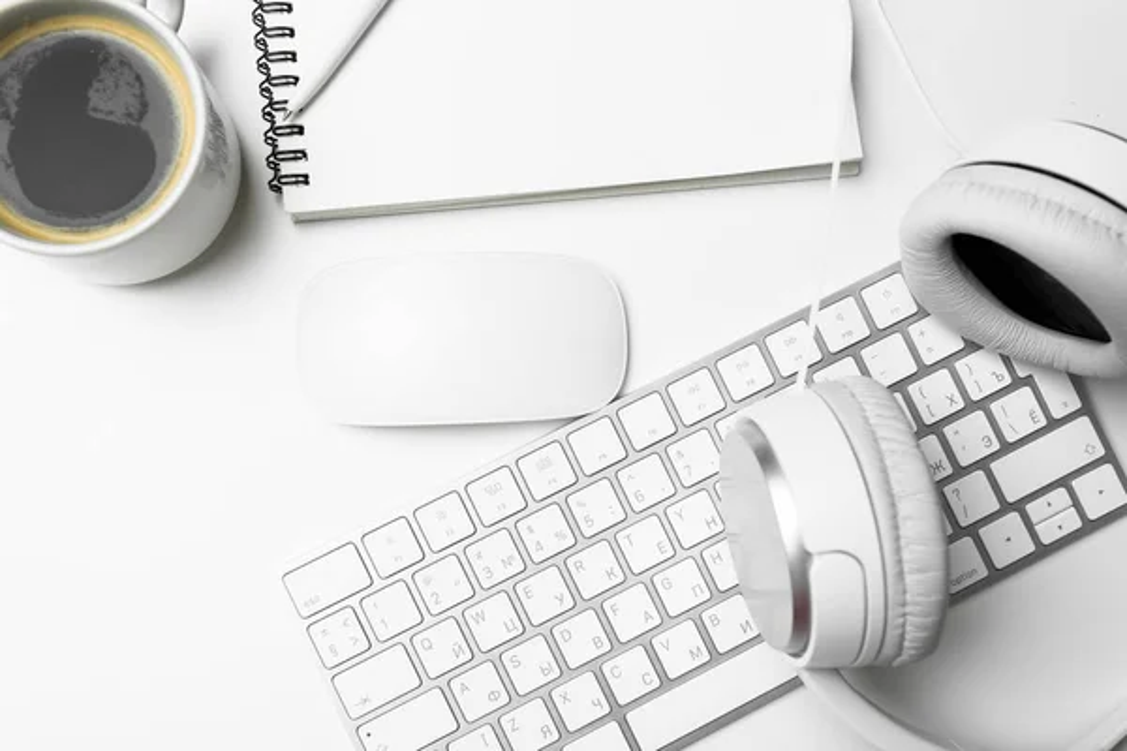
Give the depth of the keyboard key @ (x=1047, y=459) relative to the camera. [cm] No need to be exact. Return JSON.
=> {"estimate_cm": 62}
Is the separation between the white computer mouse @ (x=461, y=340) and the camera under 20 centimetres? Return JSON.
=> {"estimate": false}
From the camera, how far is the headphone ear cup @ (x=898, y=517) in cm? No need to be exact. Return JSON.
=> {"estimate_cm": 55}
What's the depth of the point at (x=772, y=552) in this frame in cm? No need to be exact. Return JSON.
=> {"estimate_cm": 56}
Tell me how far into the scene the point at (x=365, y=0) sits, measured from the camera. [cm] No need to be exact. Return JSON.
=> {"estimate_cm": 63}
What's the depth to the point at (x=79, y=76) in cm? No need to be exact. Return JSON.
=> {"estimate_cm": 58}
